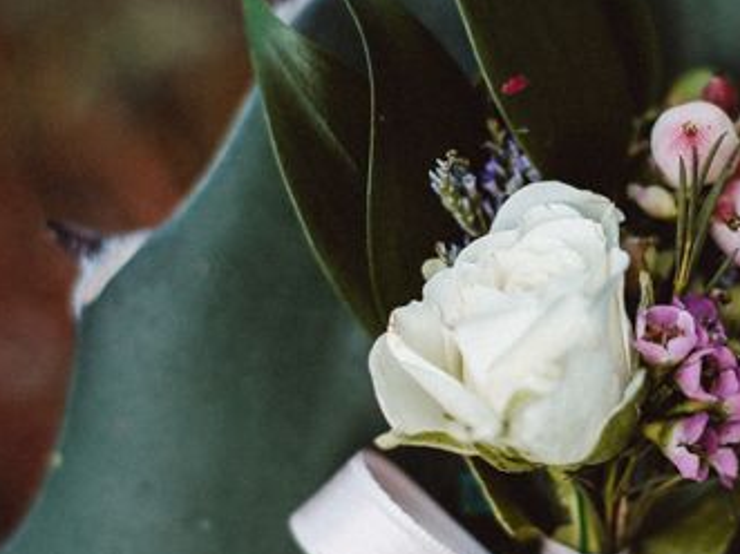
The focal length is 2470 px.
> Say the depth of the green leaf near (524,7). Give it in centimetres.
28.3
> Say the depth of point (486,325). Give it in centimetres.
24.9
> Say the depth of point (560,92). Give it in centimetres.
28.4
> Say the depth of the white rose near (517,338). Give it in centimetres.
24.8
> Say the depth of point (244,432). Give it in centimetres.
30.4
